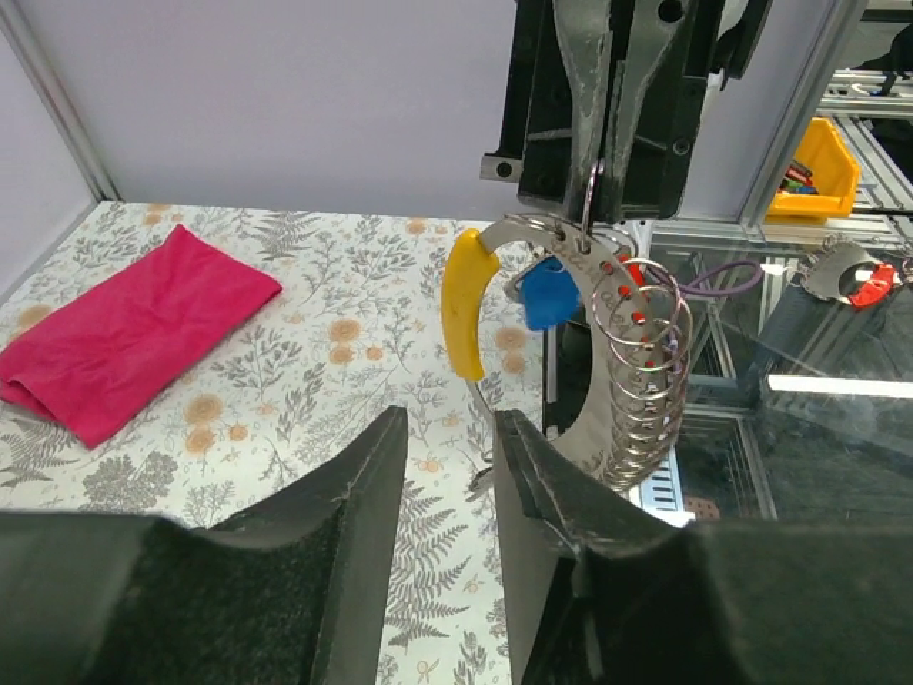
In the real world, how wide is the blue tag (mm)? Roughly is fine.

15 mm

